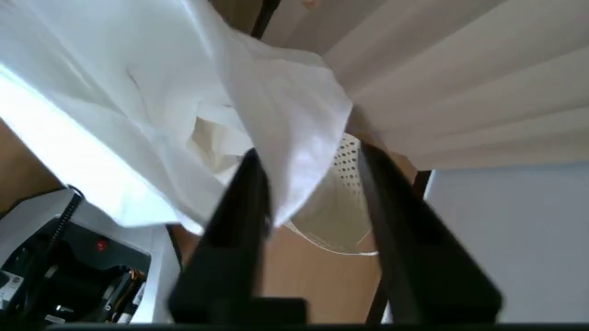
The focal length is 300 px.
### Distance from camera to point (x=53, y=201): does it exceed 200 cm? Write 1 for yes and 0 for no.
0

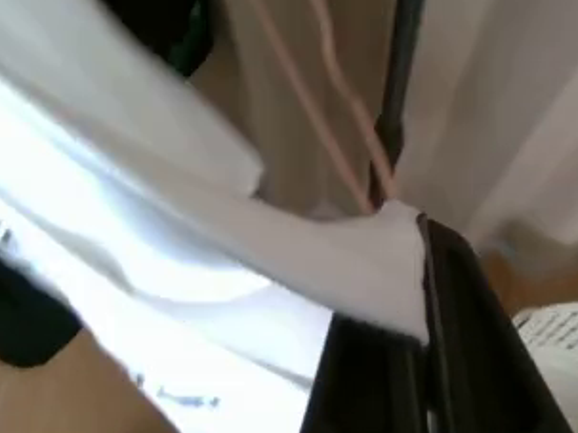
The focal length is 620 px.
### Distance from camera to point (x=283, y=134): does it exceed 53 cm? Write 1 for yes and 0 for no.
1

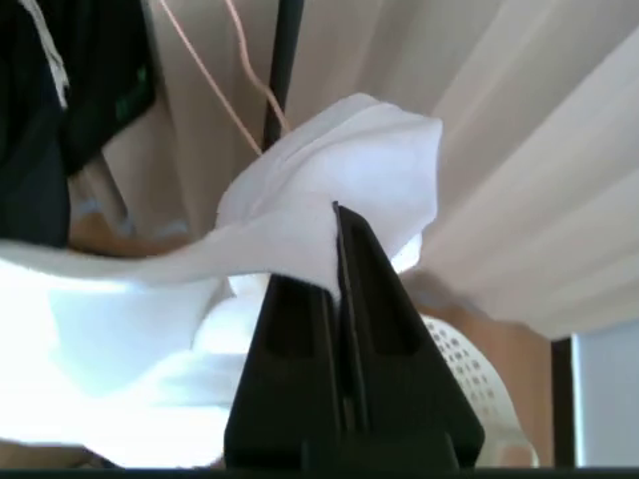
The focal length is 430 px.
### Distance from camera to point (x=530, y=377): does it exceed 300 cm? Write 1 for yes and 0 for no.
0

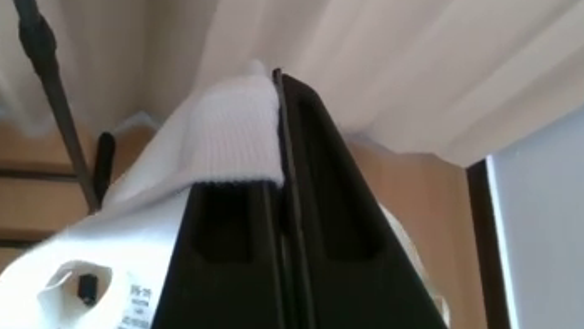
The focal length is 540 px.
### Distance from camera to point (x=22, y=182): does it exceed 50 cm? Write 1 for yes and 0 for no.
1

